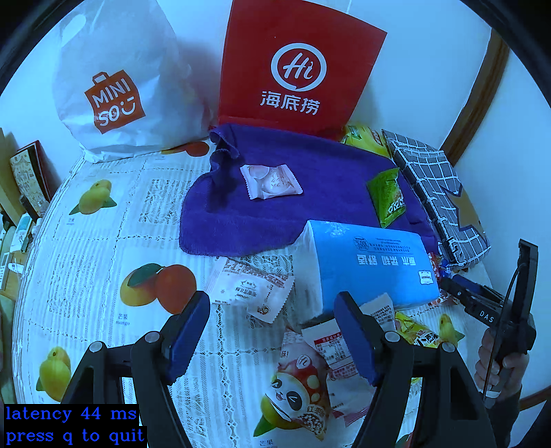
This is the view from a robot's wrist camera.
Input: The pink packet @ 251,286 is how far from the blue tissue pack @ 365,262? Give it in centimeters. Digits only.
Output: 10.3
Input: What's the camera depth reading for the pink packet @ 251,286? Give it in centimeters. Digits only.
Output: 18.4
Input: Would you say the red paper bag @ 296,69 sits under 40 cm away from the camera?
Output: Yes
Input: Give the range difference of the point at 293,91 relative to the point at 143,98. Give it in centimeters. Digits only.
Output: 7.3
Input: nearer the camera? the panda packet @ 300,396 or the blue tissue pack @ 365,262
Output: panda packet
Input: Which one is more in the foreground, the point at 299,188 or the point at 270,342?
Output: point at 270,342
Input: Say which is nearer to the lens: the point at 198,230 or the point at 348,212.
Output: point at 198,230
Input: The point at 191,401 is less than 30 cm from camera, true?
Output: Yes
